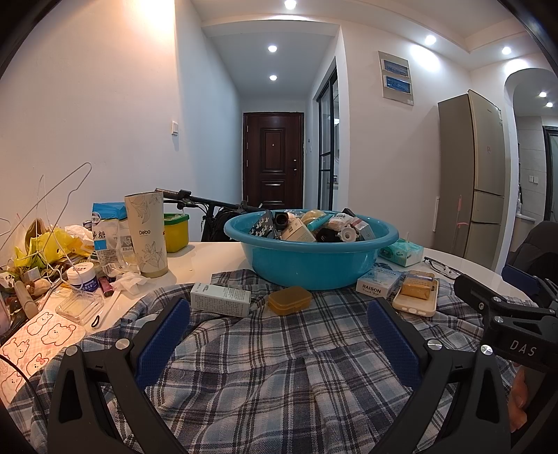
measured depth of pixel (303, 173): 13.3 feet
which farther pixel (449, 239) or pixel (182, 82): pixel (449, 239)
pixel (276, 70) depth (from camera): 7.6 feet
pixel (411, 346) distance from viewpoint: 0.2 feet
